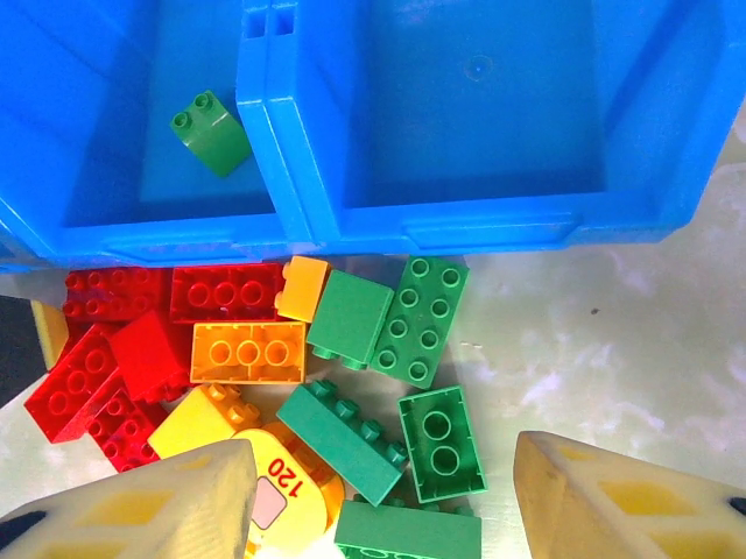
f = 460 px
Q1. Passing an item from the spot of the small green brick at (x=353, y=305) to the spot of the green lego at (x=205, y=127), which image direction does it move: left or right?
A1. left

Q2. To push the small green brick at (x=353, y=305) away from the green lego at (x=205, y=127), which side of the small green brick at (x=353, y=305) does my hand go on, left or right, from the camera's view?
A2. left

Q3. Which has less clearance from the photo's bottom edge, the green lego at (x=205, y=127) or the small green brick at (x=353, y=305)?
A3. the small green brick

